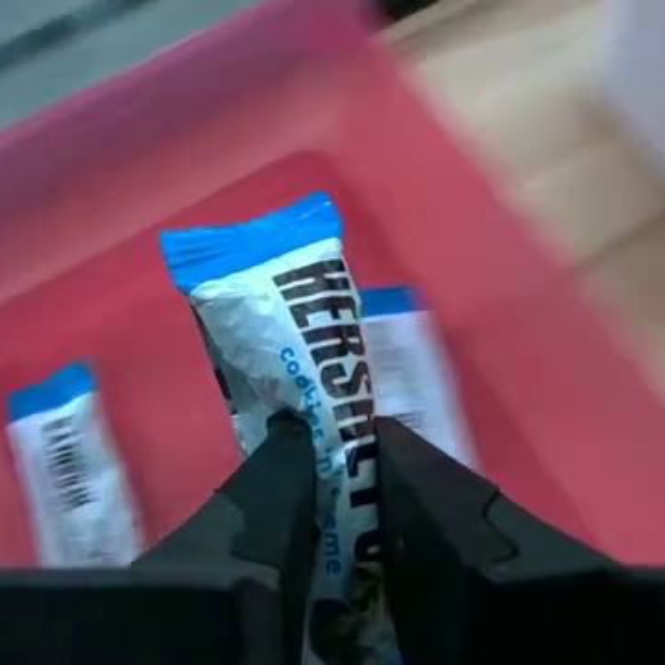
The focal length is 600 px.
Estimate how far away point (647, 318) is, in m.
0.213
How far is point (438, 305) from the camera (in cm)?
21.9
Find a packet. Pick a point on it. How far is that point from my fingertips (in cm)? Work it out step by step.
Where the fingertips would meet: pixel (339, 443), depth ≈ 11.0 cm
Packet: pixel (80, 505), depth ≈ 18.9 cm
Ahead = object depth − fingertip depth = 18.9 − 11.0 = 7.9 cm
Right of the fingertips ≈ -7.5 cm
Down from the fingertips ≈ 3.4 cm
Total distance = √(ahead² + right² + down²) = √(7.9² + (-7.5)² + 3.4²) = 11.4 cm
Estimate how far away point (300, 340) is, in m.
0.093
